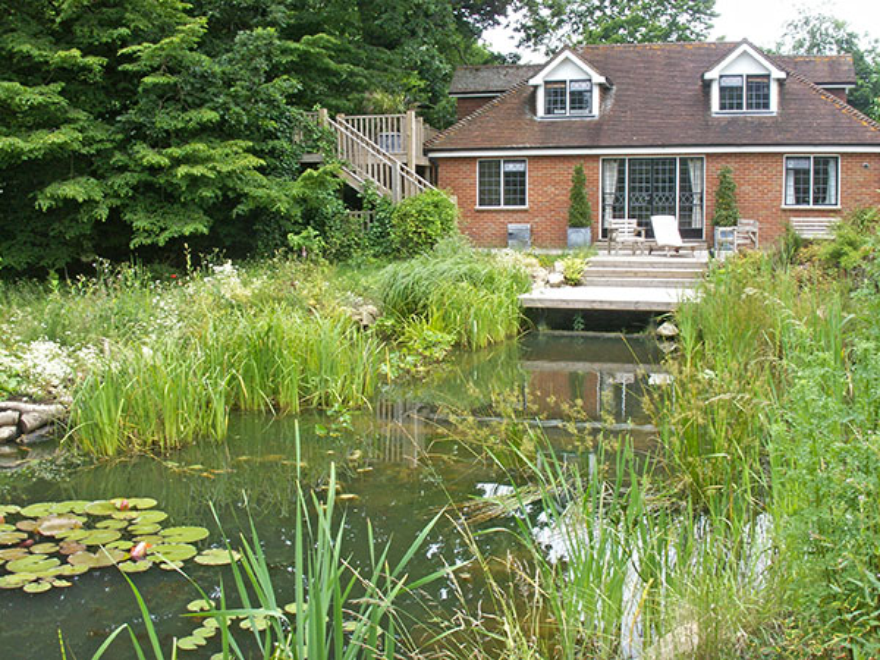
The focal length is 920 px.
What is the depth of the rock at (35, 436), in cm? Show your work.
Edge pixels: (16, 442), (55, 429)
True span ~ 33.0 cm
Apparent span = sqrt((55 - 16)**2 + (442 - 429)**2) = 41 px
Depth = focal length * true span / apparent span = 920 * 33.0 / 41 = 740.5 cm
